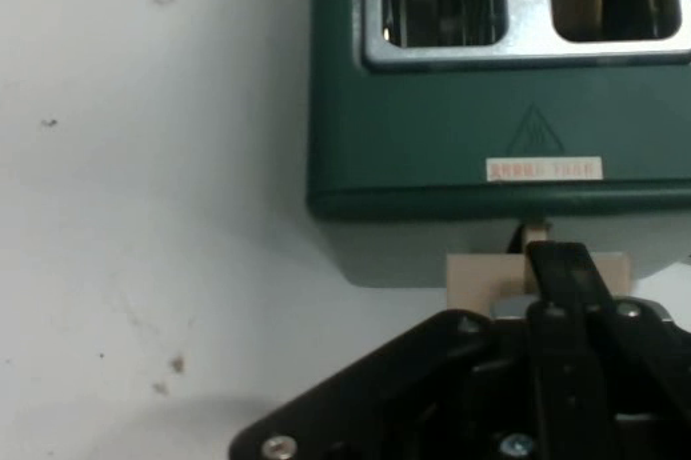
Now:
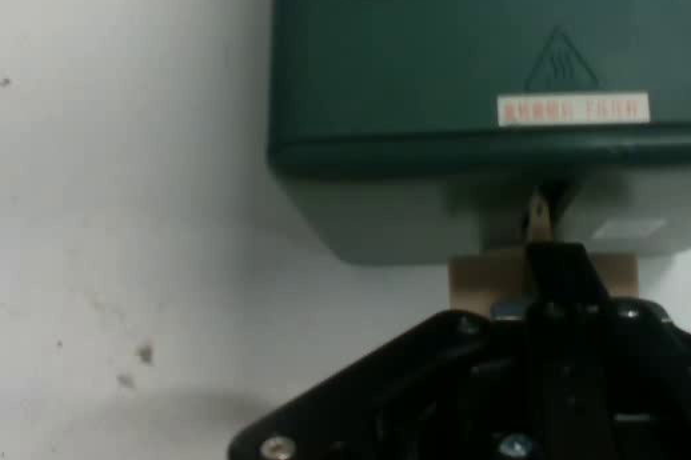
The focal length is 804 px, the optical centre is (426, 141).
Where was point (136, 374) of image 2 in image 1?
[169, 382]
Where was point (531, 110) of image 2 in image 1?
[512, 169]
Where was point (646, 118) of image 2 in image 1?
[599, 176]
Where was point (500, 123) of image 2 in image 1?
[488, 179]
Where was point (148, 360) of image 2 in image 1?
[180, 370]
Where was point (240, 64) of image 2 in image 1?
[261, 109]
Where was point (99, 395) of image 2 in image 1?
[136, 400]
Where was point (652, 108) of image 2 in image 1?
[604, 169]
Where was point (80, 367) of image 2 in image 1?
[119, 375]
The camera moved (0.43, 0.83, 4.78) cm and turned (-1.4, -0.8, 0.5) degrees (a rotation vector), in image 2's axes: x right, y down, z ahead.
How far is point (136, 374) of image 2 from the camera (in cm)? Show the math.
In image 1: (169, 382)
Lens distortion: small
With the camera's turn undone = (169, 382) rotated by (1.4, 0.8, -0.5) degrees = (185, 362)
Shift in x = 185 - 136 = 49 px
Pixels from centre = 185 - 426 = -241 px
Depth = (focal length · move right - pixels from centre · move ahead) / shift = (804 · 0.43 - (-241) · 4.78) / 49 = (345.72 - (-1151.98)) / 49 = 1497.7 / 49 = 30.6 cm
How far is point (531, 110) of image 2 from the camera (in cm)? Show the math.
In image 1: (512, 169)
Lens distortion: small
With the camera's turn undone = (512, 169) rotated by (1.4, 0.8, -0.5) degrees = (523, 149)
Shift in y = 149 - 110 = 39 px
Pixels from centre = 149 - 141 = 8 px
Depth = (focal length · move down - pixels from centre · move ahead) / shift = (804 · 0.83 - 8 · 4.78) / 39 = (667.32 - 38.24) / 39 = 629.08 / 39 = 16.1 cm
